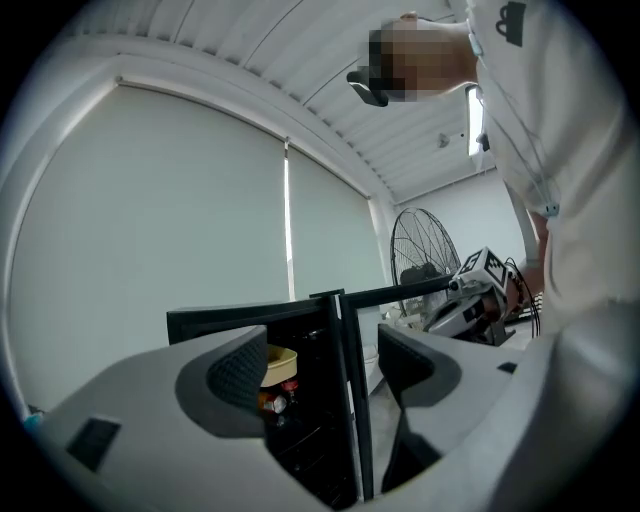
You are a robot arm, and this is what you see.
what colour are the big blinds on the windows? the blinds are a pale grey or off-white.
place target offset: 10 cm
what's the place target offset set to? the place target offset is 10 cm.
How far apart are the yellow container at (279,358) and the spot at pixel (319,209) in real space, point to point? 1.36 m.
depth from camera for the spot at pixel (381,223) 2.37 m.
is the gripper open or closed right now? the gripper is open, with a clear gap between its two fingers.
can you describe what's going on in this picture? a fisheye view shows a gripper in front of a black cabinet that looks like a small fridge, with its door open and a few items inside. a person in a light top with a blurred face stands on the right, next to another gripper-like device with black and white markers on it. behind them are large pale blinds, a round fan and a white ridged ceiling.
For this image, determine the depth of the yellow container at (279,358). 0.34 m.
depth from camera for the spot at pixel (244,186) 0.97 m.
